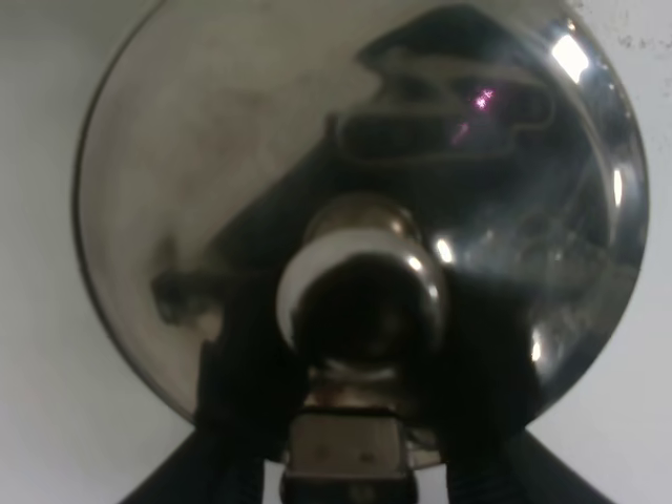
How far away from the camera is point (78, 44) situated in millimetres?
150

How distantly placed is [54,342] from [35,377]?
12 mm

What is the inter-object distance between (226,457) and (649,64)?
12.9 cm

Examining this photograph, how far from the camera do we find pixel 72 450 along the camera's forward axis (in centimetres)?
18.1

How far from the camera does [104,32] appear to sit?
0.149 m

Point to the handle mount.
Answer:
(345, 456)

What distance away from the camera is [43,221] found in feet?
0.531

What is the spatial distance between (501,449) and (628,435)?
0.104 m

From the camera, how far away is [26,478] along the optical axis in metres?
0.183

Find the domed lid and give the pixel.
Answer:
[261, 158]

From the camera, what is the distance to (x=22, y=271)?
0.166 metres

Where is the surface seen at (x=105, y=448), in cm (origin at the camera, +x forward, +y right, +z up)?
(18.1, -6.6, -5.4)

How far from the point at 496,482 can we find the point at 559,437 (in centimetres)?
9.6

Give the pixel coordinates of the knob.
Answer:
[363, 299]

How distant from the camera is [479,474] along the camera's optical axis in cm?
10.0

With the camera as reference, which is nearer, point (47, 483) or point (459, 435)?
point (459, 435)

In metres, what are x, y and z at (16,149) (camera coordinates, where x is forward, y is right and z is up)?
(0.157, -0.079, 0.026)

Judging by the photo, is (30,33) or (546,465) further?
(30,33)

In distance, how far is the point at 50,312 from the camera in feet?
0.554
